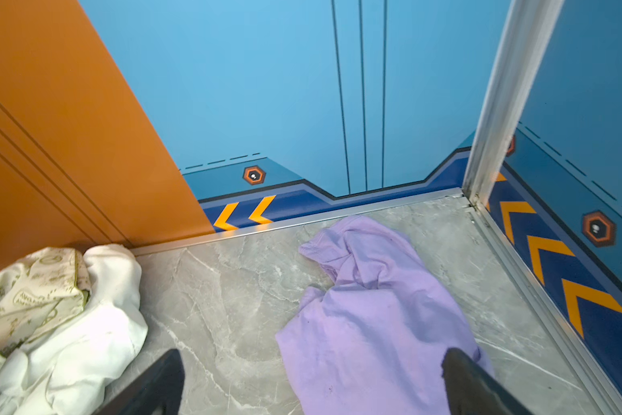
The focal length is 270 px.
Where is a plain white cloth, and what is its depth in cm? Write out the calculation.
Pixel: (44, 393)
Edge pixels: (36, 341), (104, 390)
Apparent size = √((104 - 36)² + (390 - 341)²) = 84 px
Physical size ≈ 12.0 cm
Distance from the camera = focal length × physical size / apparent size = 270 × 12.0 / 84 = 38.6 cm
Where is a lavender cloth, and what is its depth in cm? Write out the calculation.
Pixel: (366, 341)
Edge pixels: (293, 389), (460, 309)
Apparent size = √((460 - 293)² + (389 - 309)²) = 185 px
Physical size ≈ 25.0 cm
Distance from the camera = focal length × physical size / apparent size = 270 × 25.0 / 185 = 36.5 cm
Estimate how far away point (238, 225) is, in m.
0.631
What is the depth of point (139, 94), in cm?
42.3
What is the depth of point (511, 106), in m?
0.447
